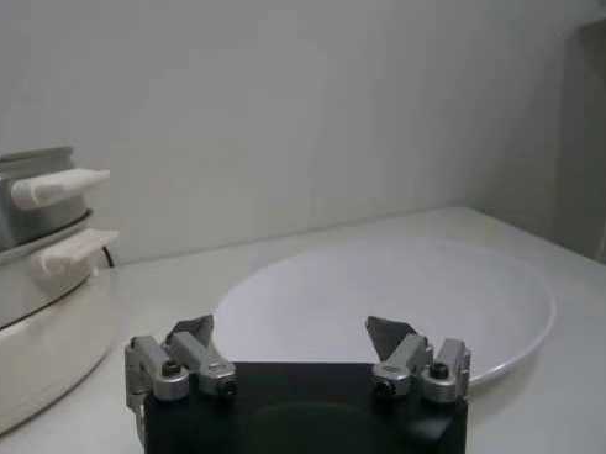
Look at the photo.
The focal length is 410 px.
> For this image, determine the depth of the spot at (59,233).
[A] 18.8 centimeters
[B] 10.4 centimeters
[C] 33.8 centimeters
C
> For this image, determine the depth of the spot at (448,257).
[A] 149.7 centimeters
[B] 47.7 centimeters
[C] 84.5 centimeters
B
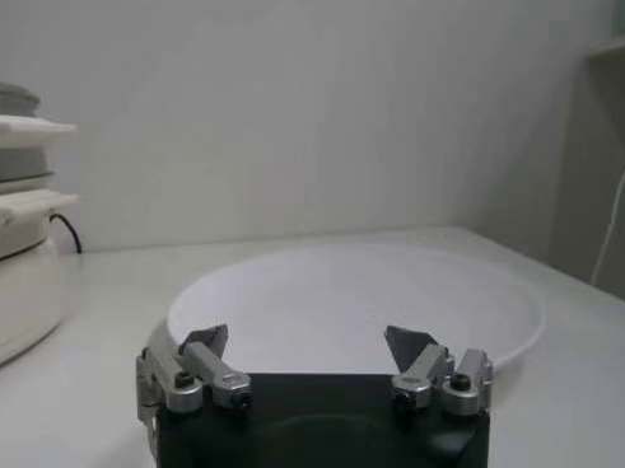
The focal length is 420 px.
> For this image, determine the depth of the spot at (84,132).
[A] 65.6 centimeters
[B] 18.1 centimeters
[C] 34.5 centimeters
A
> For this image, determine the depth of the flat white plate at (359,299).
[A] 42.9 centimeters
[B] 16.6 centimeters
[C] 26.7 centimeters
A
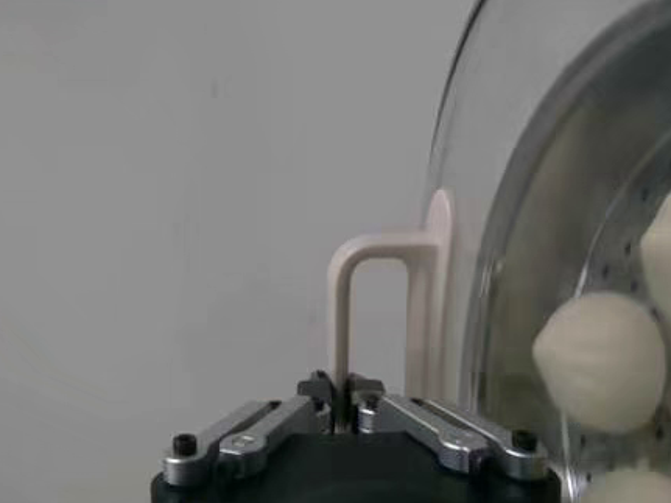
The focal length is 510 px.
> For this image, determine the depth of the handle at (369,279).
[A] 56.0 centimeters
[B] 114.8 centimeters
A
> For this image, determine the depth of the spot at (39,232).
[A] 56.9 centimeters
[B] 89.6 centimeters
A
